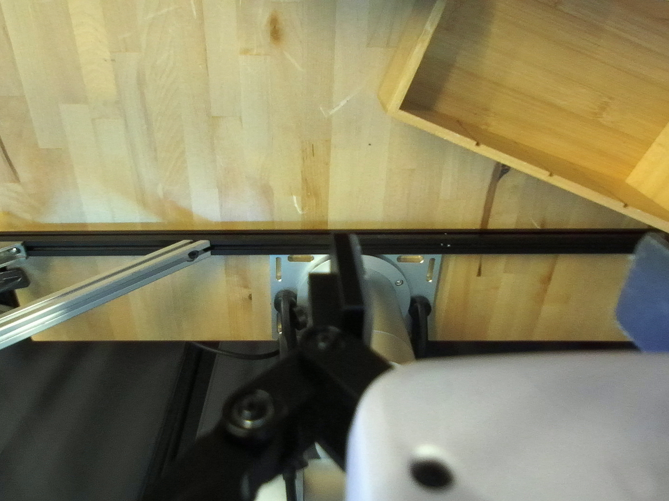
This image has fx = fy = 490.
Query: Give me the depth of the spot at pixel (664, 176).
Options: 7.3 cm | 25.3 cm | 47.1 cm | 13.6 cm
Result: 47.1 cm
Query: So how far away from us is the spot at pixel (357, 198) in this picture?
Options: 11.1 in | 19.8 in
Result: 19.8 in
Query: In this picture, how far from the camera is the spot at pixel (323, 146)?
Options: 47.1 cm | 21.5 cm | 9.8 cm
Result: 47.1 cm
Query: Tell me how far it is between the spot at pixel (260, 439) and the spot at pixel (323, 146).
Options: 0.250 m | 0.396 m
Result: 0.396 m
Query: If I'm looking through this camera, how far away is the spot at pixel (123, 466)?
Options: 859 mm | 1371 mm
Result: 859 mm
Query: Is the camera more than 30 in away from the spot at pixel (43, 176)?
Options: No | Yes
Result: No
